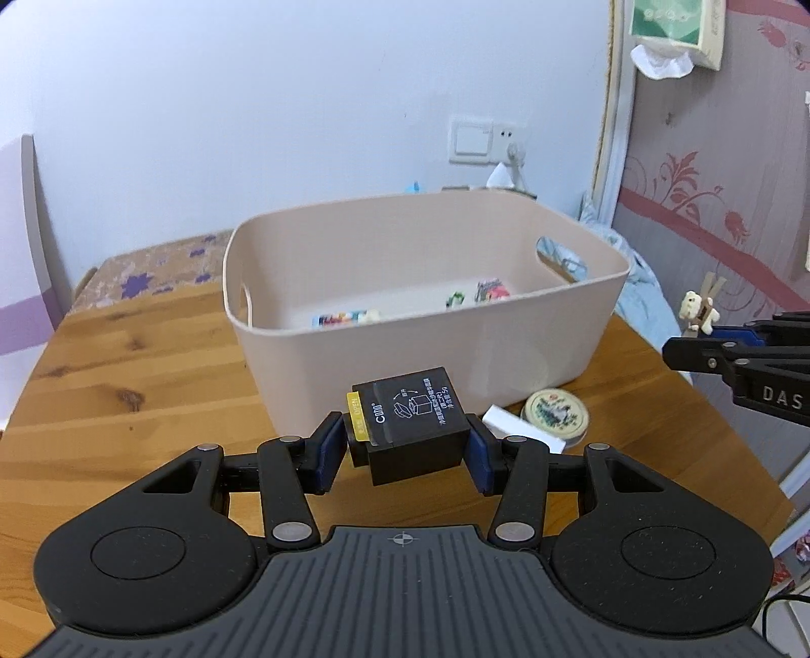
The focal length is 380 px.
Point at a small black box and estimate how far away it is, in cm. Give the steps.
Position in the image: (410, 425)
Opposite edges: (348, 439), (465, 414)
Apparent size = √((465 − 348)² + (439 − 414)²) = 120 px
Physical size ≈ 4.2 cm
Distance from the camera = focal length × physical size ÷ apparent size = 380 × 4.2 ÷ 120 = 13.3 cm
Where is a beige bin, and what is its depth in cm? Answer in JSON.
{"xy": [420, 324], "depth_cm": 18.7}
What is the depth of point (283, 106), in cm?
51.9
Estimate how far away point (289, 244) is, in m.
0.342
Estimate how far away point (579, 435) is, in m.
0.249
